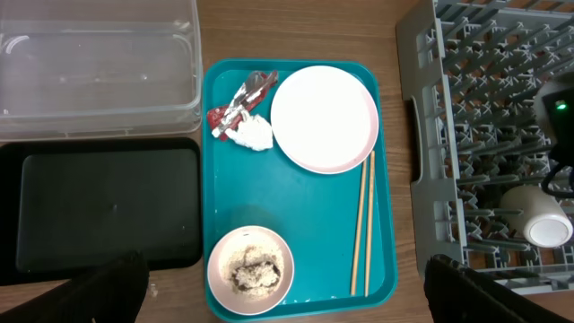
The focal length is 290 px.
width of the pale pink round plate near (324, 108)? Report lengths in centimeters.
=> 18.5 centimeters
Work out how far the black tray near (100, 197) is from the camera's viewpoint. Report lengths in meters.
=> 0.431 meters
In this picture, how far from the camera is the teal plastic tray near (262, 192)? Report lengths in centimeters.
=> 47.1 centimeters
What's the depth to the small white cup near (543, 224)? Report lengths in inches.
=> 16.5 inches
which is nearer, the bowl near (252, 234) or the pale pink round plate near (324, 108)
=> The bowl
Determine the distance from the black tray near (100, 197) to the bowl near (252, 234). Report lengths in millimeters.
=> 233 millimeters
